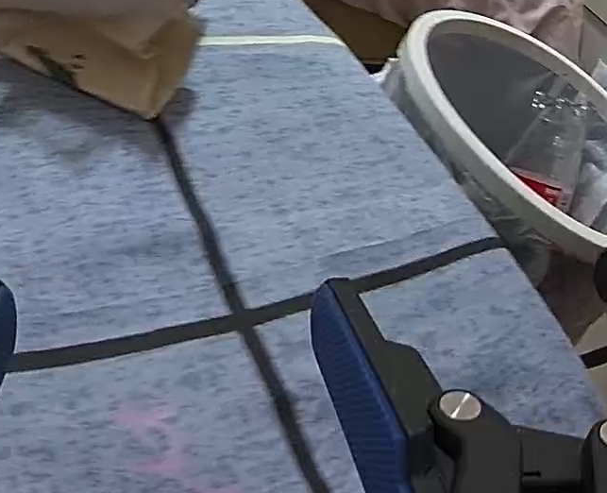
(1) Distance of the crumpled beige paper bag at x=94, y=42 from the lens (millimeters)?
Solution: 230 millimeters
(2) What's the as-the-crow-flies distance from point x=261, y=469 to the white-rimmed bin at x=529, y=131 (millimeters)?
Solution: 414 millimeters
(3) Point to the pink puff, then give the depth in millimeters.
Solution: Can't see any pink puff
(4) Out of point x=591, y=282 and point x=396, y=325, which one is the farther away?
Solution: Point x=591, y=282
